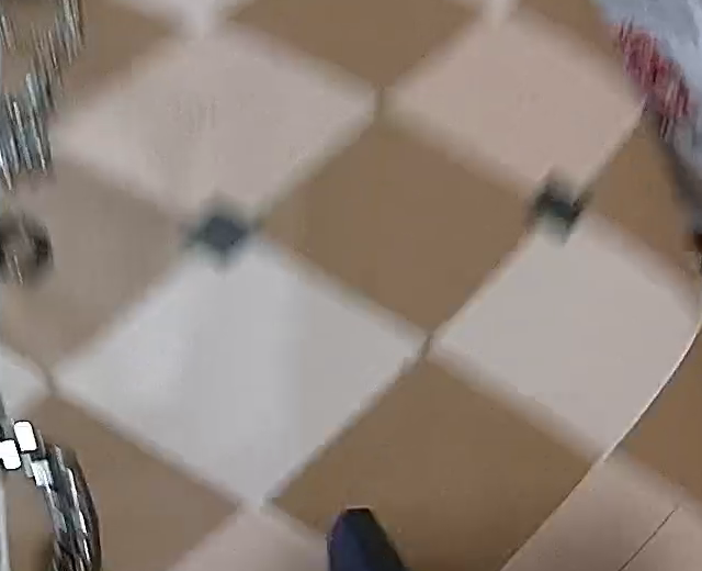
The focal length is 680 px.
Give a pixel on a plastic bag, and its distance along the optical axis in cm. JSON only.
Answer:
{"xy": [683, 73], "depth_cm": 52.6}

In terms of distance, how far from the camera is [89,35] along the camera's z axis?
165 millimetres

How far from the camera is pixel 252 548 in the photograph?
136 millimetres

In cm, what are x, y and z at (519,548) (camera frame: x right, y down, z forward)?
(4.1, 5.8, 14.5)

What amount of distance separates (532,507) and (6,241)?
139 millimetres

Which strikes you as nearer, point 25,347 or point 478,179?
point 25,347

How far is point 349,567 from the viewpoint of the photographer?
100mm

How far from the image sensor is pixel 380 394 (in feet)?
0.49

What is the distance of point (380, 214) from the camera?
0.527 feet

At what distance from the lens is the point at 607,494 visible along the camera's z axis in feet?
0.49

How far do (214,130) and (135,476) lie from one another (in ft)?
0.28

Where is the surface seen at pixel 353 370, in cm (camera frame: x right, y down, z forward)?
(0.1, 1.9, 15.0)

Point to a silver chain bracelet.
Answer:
(3,480)

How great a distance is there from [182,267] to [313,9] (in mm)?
82

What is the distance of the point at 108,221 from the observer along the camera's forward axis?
15.1 centimetres

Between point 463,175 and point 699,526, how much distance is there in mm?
108

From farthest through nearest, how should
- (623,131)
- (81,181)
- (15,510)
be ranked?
(623,131) → (81,181) → (15,510)

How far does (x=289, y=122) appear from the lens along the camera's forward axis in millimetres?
164

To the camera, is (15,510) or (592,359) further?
(592,359)
